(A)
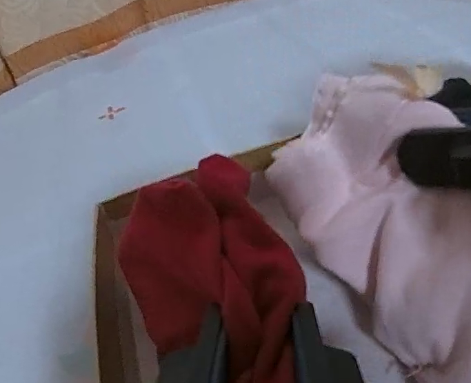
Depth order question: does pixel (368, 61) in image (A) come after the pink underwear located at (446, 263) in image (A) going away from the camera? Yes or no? yes
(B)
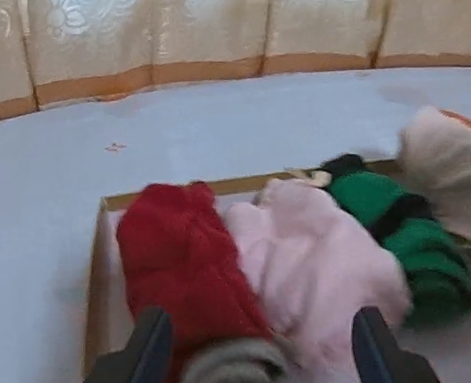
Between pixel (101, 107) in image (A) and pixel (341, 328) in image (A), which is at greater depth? Pixel (101, 107) in image (A) sits farther back.
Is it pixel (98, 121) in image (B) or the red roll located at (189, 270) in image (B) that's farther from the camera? Pixel (98, 121) in image (B) is the more distant one.
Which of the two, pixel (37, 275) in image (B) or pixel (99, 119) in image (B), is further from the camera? Pixel (99, 119) in image (B) is deeper.
